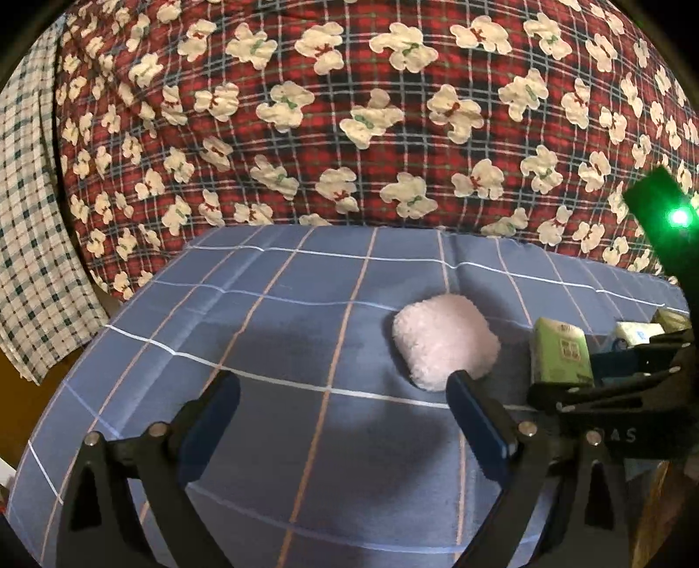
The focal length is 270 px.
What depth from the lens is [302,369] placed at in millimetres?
184

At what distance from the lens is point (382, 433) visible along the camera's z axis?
143 mm

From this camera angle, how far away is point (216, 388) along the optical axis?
3.49 inches

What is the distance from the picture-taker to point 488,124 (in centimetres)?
23.7

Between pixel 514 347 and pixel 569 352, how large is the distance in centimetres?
5.5

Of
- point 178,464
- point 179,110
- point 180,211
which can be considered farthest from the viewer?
point 180,211

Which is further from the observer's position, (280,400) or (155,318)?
(155,318)

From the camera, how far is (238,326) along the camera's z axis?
22.3 cm

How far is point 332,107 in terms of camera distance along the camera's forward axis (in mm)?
261

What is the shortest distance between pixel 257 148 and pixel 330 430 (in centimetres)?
34.6

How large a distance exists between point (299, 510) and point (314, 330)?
0.451ft

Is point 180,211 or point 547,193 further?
point 180,211

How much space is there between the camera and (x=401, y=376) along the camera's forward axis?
17.4cm

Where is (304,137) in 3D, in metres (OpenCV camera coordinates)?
(-0.047, -0.204, 0.293)

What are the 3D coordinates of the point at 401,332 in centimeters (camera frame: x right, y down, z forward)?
(4.1, 2.3, 18.0)

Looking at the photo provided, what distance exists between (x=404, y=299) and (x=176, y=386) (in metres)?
0.211

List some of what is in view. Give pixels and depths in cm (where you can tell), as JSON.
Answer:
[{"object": "red plaid quilt", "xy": [350, 109], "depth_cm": 26.0}, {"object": "green-and-white checked cloth", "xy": [31, 219]}]

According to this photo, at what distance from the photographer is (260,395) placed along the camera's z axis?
0.167m
